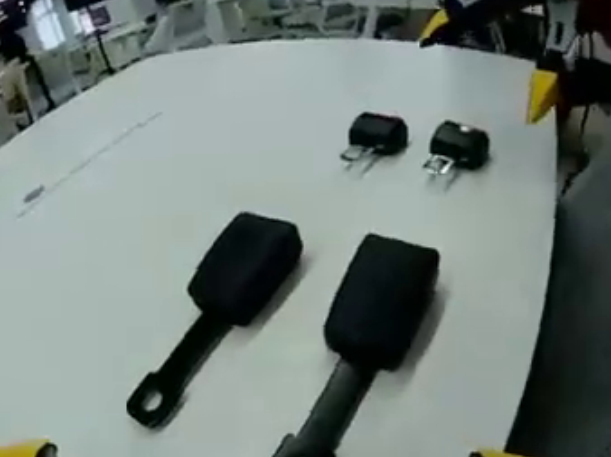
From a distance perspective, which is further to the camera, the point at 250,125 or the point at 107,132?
the point at 107,132

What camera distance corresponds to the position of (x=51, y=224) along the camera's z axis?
13.61 inches

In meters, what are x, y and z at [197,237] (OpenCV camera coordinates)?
(-0.087, 0.007, 0.302)

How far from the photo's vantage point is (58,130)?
1.950ft

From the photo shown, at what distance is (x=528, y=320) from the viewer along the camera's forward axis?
0.213 m

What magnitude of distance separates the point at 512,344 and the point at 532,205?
154mm

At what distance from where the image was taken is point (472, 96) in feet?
1.621

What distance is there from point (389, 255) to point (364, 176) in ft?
0.464

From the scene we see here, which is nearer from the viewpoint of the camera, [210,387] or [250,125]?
[210,387]

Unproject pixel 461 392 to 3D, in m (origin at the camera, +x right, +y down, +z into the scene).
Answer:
(0.088, 0.087, 0.183)

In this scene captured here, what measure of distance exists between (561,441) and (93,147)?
0.612m

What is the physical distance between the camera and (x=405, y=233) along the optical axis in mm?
285

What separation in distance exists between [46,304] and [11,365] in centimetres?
6.2

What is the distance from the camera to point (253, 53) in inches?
30.25

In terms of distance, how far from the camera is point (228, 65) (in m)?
0.710

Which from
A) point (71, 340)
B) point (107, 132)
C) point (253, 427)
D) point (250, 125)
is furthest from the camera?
point (107, 132)

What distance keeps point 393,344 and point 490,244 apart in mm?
135

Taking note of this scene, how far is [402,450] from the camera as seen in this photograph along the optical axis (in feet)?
0.535

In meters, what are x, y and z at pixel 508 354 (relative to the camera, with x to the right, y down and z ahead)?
(0.123, 0.071, 0.196)

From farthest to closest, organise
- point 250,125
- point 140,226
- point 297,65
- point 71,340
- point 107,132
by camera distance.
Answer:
point 297,65 → point 107,132 → point 250,125 → point 140,226 → point 71,340

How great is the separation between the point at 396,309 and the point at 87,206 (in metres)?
0.332

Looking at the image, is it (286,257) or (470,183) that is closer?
(286,257)

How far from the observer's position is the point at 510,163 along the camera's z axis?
0.354m
